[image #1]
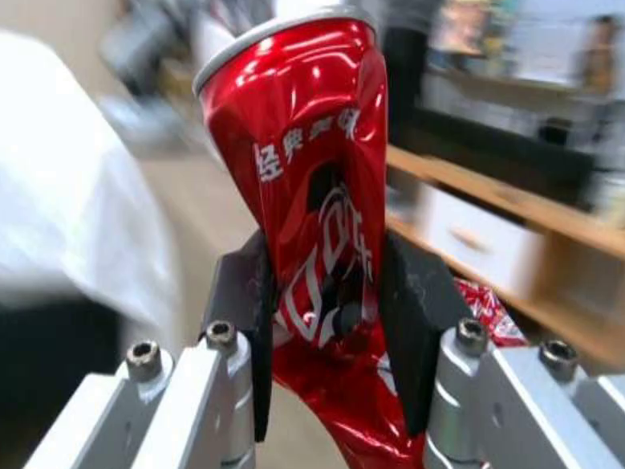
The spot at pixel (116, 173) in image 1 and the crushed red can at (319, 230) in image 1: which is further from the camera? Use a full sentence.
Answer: Comparing the crushed red can at (319, 230) in image 1 and the spot at pixel (116, 173) in image 1, the more distant object is the spot at pixel (116, 173) in image 1.
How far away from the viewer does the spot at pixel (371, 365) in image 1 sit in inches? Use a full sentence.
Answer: As far as I can tell, the spot at pixel (371, 365) in image 1 is 4.9 inches from the camera.
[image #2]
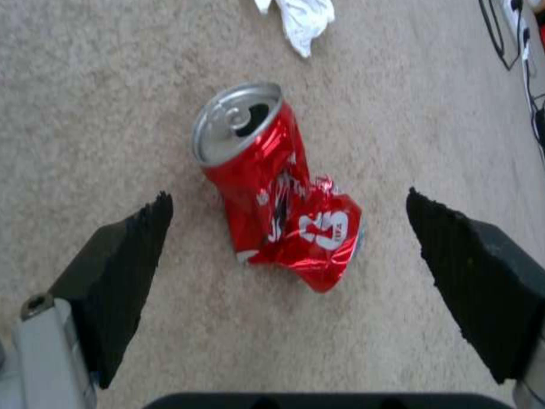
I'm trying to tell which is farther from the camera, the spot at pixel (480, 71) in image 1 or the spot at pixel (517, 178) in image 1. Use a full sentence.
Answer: Measured from the camera, the farther of the spot at pixel (480, 71) in image 1 and the spot at pixel (517, 178) in image 1 is the spot at pixel (480, 71) in image 1.
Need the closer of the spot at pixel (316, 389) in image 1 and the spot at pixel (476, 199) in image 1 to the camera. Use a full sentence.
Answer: Between the spot at pixel (316, 389) in image 1 and the spot at pixel (476, 199) in image 1, the one more in the foreground is the spot at pixel (316, 389) in image 1.
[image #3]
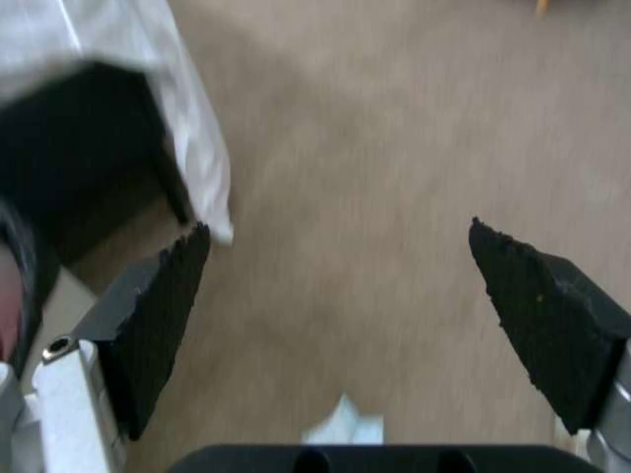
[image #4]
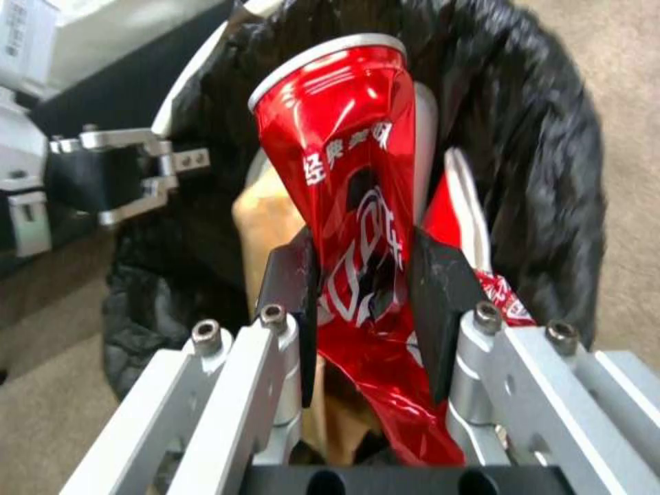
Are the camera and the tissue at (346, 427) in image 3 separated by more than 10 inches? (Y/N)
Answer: Y
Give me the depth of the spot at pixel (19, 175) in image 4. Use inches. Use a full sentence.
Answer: Looking through the camera, the spot at pixel (19, 175) in image 4 is about 6.3 inches away.
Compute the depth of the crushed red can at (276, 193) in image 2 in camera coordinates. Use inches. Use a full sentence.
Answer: The depth of the crushed red can at (276, 193) in image 2 is 6.4 inches.
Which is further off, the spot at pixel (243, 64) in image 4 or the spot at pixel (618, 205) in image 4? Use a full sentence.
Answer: Out of the spot at pixel (243, 64) in image 4 and the spot at pixel (618, 205) in image 4, the one further from the camera is the spot at pixel (618, 205) in image 4.
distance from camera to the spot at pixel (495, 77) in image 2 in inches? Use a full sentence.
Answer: The z-distance from the camera to the spot at pixel (495, 77) in image 2 is 33.1 inches.
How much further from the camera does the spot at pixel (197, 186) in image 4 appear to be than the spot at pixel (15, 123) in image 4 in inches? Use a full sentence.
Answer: The distance from the camera to the spot at pixel (197, 186) in image 4 exceeds that to the spot at pixel (15, 123) in image 4 by 3.2 inches.
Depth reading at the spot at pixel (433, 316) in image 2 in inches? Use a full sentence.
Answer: The distance from the camera to the spot at pixel (433, 316) in image 2 is 13.4 inches.
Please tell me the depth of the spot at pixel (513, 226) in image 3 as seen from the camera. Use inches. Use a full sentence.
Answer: The camera sees the spot at pixel (513, 226) in image 3 at a depth of 26.3 inches.
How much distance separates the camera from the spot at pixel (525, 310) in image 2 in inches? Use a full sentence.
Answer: The spot at pixel (525, 310) in image 2 sits 2.9 inches from the camera.
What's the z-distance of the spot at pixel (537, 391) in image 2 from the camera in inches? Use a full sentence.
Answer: The estimated depth of the spot at pixel (537, 391) in image 2 from the camera is 2.9 inches.
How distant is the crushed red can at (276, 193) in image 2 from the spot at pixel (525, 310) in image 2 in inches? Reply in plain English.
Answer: Straight-line distance, the spot at pixel (525, 310) in image 2 to the crushed red can at (276, 193) in image 2: 4.4 inches.
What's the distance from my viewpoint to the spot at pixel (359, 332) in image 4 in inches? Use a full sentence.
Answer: In camera coordinates, the spot at pixel (359, 332) in image 4 has a depth of 4.8 inches.
